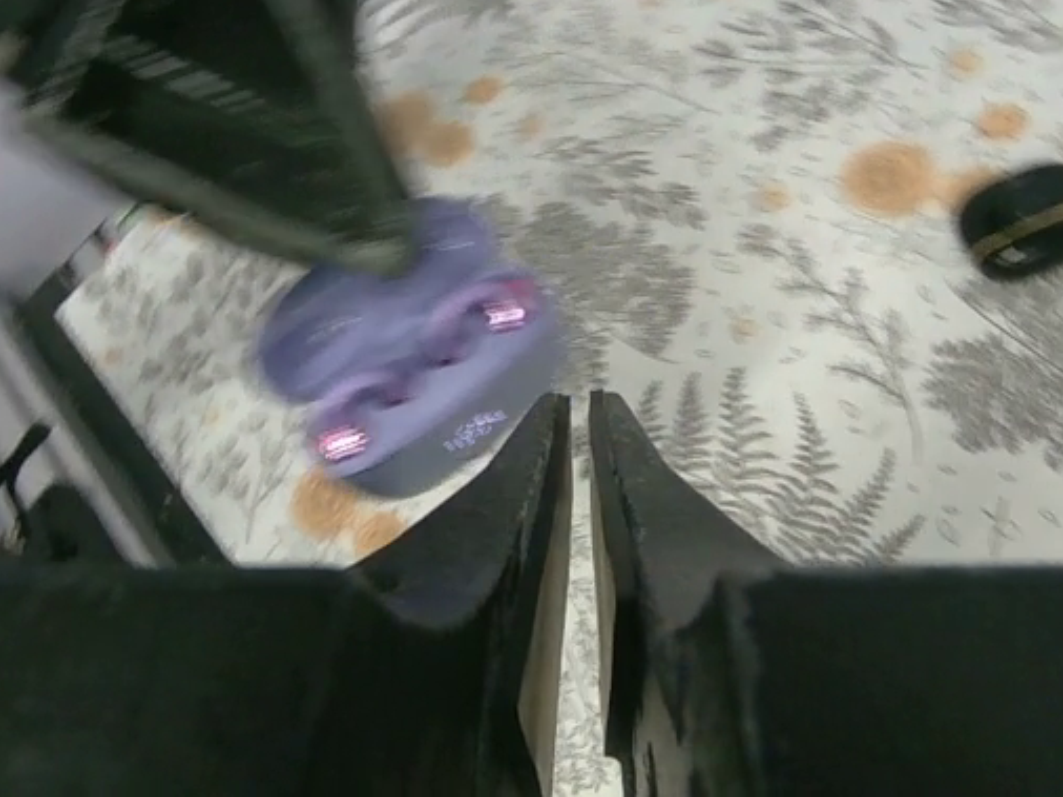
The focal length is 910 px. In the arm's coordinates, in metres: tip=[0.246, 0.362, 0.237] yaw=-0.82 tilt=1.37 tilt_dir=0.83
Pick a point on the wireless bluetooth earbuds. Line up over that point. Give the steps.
Wireless bluetooth earbuds: at (505, 308)
Where the gripper would land: (817, 619)
Error right in the image ≈ -0.030 m
Error up in the image ≈ 0.039 m
Image right, in the arm's axes = (cos(yaw), sin(yaw)) = (cos(-0.82), sin(-0.82)) = (0.682, -0.731)
Image up, in the arm's axes = (-sin(yaw), cos(yaw)) = (0.731, 0.682)
Move = error right × image right + error up × image up = -0.030 × (0.682, -0.731) + 0.039 × (0.731, 0.682) = (0.008, 0.049) m
Goal = tip + move = (0.246, 0.362) + (0.008, 0.049) = (0.254, 0.411) m
Distance to move = √(0.008² + 0.049²) = 0.050 m
Lined up to begin with (within 0.02 m)? 0.050 ≥ 0.02, so no
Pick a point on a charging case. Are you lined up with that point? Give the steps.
Charging case: at (412, 369)
Where the gripper would land: (817, 619)
Error right in the image ≈ -0.050 m
Error up in the image ≈ 0.027 m
Image right, in the arm's axes = (cos(yaw), sin(yaw)) = (cos(-0.82), sin(-0.82)) = (0.682, -0.731)
Image up, in the arm's axes = (-sin(yaw), cos(yaw)) = (0.731, 0.682)
Move = error right × image right + error up × image up = -0.050 × (0.682, -0.731) + 0.027 × (0.731, 0.682) = (-0.014, 0.055) m
Goal = tip + move = (0.246, 0.362) + (-0.014, 0.055) = (0.232, 0.417) m
Distance to move = √((-0.014)² + 0.055²) = 0.057 m
Lined up (within 0.02 m)? 0.057 ≥ 0.02, so no
